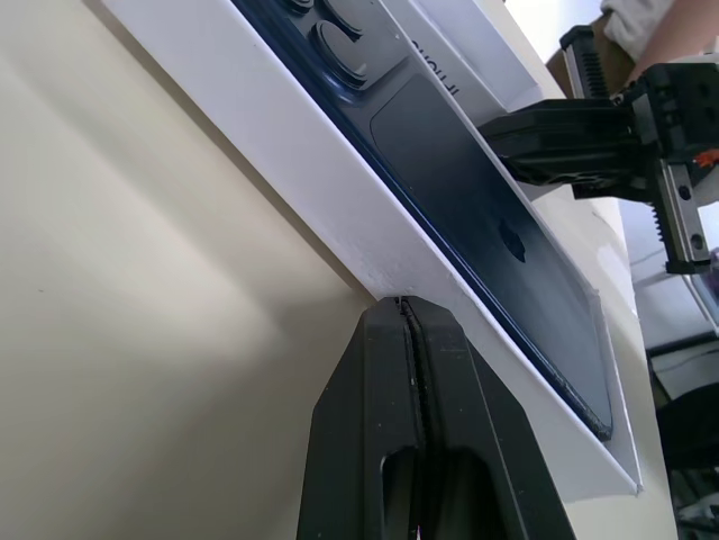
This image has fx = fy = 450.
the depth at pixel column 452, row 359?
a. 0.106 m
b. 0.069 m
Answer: b. 0.069 m
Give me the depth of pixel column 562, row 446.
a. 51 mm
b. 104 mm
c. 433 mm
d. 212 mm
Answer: b. 104 mm
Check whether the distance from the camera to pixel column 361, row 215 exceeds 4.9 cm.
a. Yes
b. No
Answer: a. Yes
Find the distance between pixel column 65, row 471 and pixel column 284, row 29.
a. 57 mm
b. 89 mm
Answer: b. 89 mm
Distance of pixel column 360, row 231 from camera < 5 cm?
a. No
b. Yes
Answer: a. No
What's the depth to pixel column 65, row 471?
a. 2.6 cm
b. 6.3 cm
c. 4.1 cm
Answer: b. 6.3 cm
